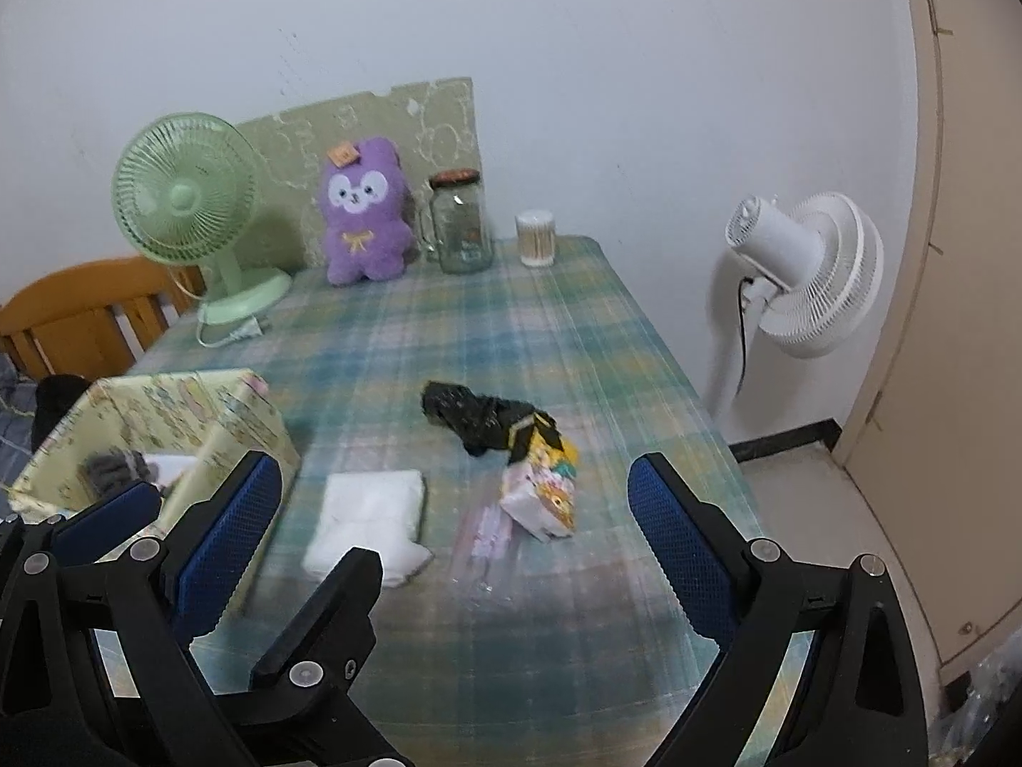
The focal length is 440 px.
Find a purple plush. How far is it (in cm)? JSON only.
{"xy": [365, 221], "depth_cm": 61.3}
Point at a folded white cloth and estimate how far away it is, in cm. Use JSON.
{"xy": [372, 517], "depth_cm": 26.1}
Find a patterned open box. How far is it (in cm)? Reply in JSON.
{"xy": [187, 407], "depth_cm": 31.3}
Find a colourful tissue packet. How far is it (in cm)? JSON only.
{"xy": [547, 485], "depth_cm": 25.5}
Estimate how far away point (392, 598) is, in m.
0.235
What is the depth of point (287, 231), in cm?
72.5
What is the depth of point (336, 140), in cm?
64.4
